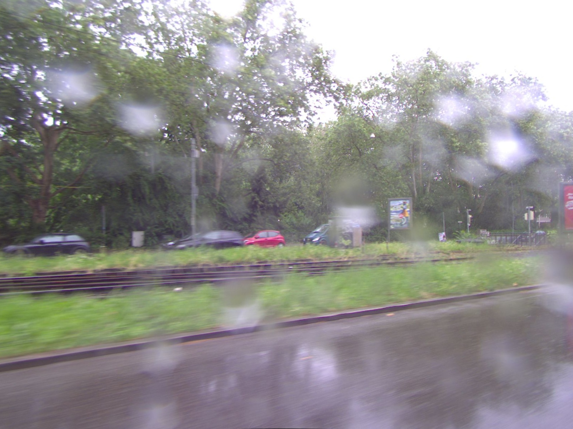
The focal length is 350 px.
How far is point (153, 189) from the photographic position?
26493 mm

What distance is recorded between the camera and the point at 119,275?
10.1 meters

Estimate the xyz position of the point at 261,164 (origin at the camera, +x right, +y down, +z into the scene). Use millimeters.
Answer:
(-2271, -4336, 31843)

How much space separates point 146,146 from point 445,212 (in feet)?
135

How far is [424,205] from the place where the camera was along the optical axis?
139 feet

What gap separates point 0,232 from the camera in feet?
69.8

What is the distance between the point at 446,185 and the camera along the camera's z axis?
54.8 meters

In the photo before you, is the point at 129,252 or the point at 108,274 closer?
the point at 108,274

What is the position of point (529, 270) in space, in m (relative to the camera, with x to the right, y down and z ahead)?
(6.57, 1.47, 9.55)

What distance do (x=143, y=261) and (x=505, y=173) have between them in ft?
182

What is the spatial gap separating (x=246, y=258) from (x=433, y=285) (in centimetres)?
873

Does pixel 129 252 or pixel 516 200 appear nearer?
pixel 129 252

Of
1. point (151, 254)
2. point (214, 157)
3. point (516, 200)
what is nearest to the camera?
point (151, 254)

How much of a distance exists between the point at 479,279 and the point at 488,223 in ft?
180

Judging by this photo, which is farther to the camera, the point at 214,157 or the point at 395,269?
the point at 214,157

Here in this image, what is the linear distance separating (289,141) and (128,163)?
11216 millimetres

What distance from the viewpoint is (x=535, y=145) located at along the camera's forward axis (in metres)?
38.8

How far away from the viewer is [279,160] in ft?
98.7

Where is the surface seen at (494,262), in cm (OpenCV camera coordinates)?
(621, 138, 1052)

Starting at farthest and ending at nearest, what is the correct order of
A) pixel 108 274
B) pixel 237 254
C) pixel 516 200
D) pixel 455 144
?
1. pixel 516 200
2. pixel 455 144
3. pixel 237 254
4. pixel 108 274

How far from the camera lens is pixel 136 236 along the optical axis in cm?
2589

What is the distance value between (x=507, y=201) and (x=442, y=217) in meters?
15.0

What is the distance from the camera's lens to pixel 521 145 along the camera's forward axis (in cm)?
3990
